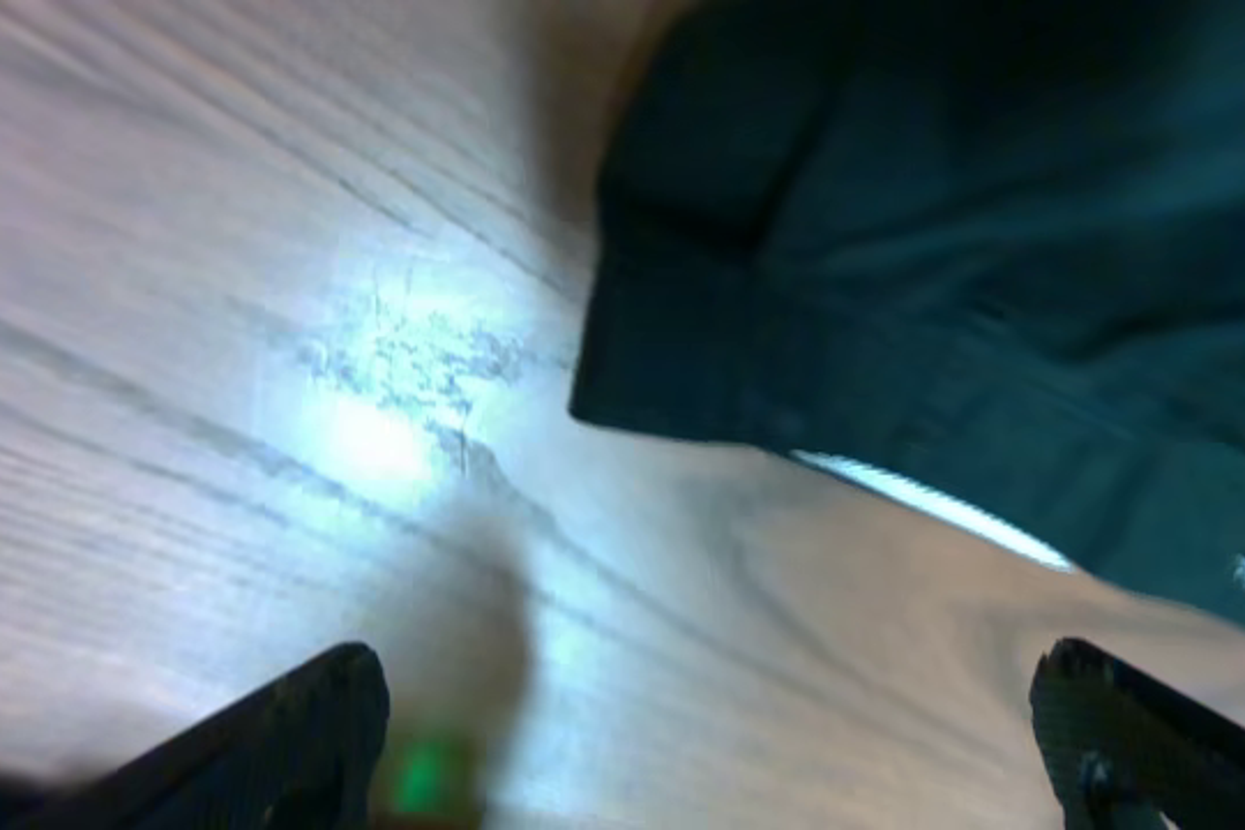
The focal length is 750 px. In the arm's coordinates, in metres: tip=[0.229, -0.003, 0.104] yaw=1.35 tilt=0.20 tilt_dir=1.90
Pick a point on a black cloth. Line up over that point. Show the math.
Black cloth: pixel (1022, 240)
Where the gripper would land: (640, 400)
Gap right in the image ≈ 0.103 m
Gap up in the image ≈ 0.039 m
Image right, in the arm's axes = (cos(yaw), sin(yaw)) = (cos(1.35), sin(1.35)) = (0.219, 0.976)
Image up, in the arm's axes = (-sin(yaw), cos(yaw)) = (-0.976, 0.219)
Move = gap right · image right + gap up · image up = 0.103 · (0.219, 0.976) + 0.039 · (-0.976, 0.219) = (-0.016, 0.109) m
New position = tip + move = (0.229, -0.003) + (-0.016, 0.109) = (0.213, 0.106) m
Length of the move = √((-0.016)² + 0.109²) = 0.110 m
Lined up before the move (within 0.02 m)? 0.110 ≥ 0.02, so no
